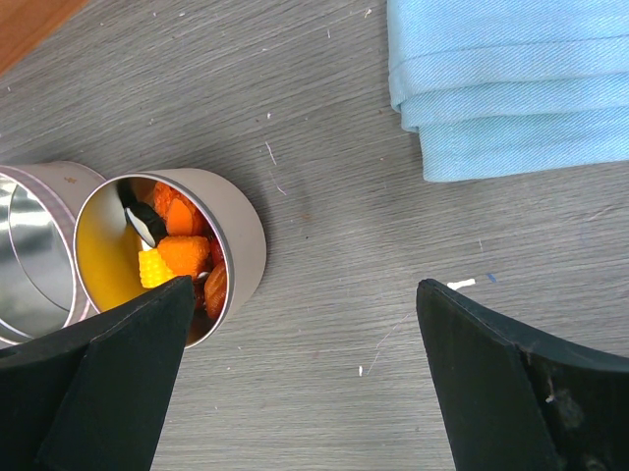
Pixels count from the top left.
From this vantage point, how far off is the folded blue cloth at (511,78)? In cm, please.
17.4 centimeters.
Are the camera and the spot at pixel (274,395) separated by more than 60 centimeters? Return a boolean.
False
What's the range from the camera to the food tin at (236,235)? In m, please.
0.228 meters.
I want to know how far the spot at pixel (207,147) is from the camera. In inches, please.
10.9 inches.
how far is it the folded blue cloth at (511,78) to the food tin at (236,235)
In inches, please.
6.4 inches.
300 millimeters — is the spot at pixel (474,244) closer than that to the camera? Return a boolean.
True
